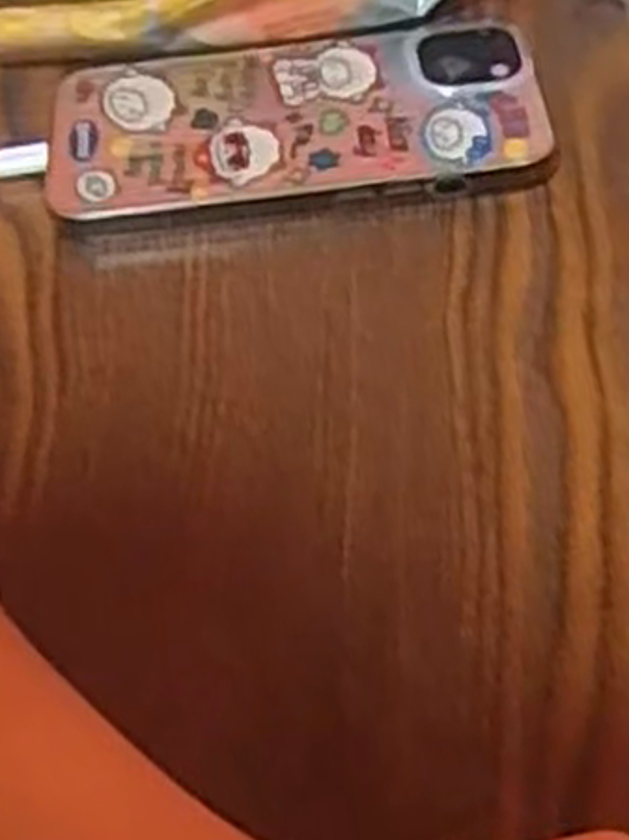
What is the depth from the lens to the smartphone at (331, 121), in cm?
42.8
